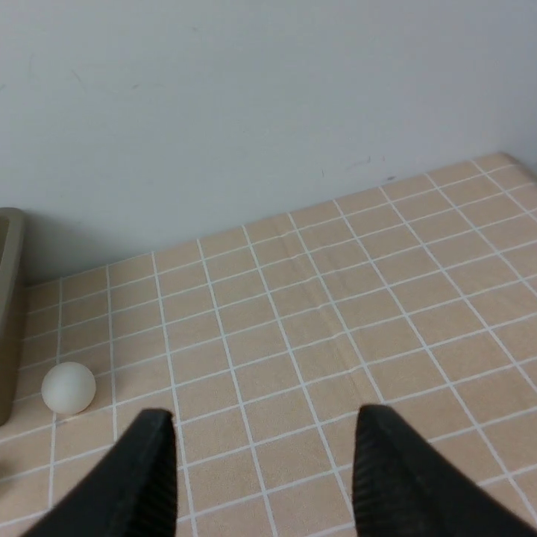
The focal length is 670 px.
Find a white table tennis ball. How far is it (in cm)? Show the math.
Position in the image: (67, 390)
Edge pixels: (41, 388), (95, 388)
Size in the image = 95 - 41 = 54 px
Real size ≈ 4.0 cm
Depth = focal length * real size / size in the image = 670 * 4.0 / 54 = 49.6 cm
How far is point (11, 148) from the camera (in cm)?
61.7
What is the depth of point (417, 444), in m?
0.100
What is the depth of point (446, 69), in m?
0.637
